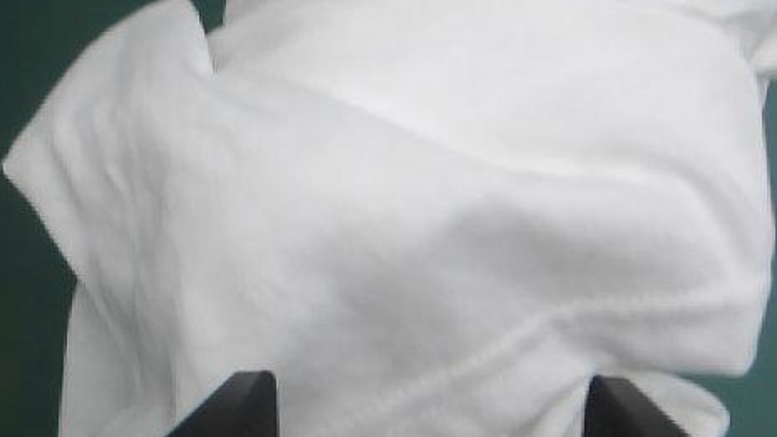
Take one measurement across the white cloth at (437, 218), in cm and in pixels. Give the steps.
True size ~ 17.6 cm
Endpoints: (8, 156), (769, 266)
Size in pixels = sqrt((769 - 8)**2 + (266 - 156)**2) = 769 px
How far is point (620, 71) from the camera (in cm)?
18.0
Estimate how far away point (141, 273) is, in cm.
17.7
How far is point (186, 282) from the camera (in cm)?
16.5
